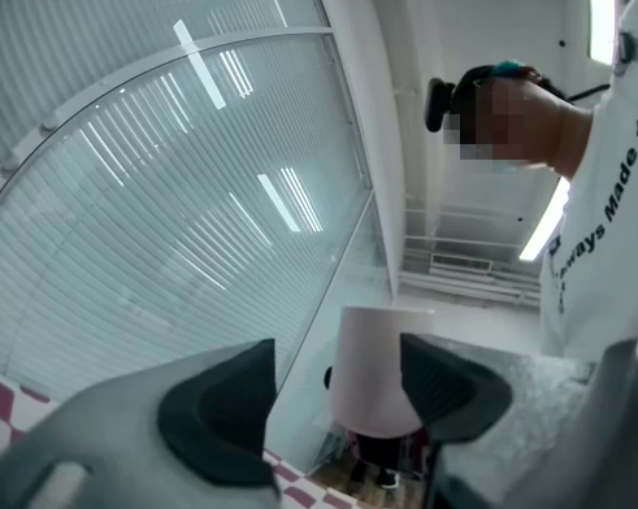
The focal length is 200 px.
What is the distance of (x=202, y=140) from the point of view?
0.414m

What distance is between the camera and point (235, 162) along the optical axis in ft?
1.676

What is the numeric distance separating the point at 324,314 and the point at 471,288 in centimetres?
260.4

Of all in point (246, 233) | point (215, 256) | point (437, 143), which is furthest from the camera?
point (437, 143)

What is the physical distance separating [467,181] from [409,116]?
103.0 centimetres

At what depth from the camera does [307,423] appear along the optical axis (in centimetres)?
107.4

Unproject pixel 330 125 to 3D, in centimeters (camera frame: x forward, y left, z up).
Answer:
(87.2, -5.2, 65.2)

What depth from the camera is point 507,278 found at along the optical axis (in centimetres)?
220.0

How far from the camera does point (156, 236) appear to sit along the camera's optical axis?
376 mm

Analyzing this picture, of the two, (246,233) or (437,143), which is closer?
(246,233)

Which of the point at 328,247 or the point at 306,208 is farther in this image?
the point at 328,247

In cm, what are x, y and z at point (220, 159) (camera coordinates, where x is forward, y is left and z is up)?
(46.8, 26.9, 25.4)

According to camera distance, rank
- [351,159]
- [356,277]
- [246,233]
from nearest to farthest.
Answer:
1. [246,233]
2. [351,159]
3. [356,277]

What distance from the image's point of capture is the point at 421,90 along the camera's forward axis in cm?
140.2

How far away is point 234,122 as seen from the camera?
0.471 meters

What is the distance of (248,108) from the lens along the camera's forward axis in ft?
1.614

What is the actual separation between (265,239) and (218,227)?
17.8cm

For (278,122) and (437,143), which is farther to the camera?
(437,143)

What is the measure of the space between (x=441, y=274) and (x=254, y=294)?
9.354 feet

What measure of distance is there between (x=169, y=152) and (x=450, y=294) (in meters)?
3.700

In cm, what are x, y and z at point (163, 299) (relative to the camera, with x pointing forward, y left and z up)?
(40.3, 37.4, -11.0)

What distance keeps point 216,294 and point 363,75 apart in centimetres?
147.8

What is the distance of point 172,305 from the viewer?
0.423 metres
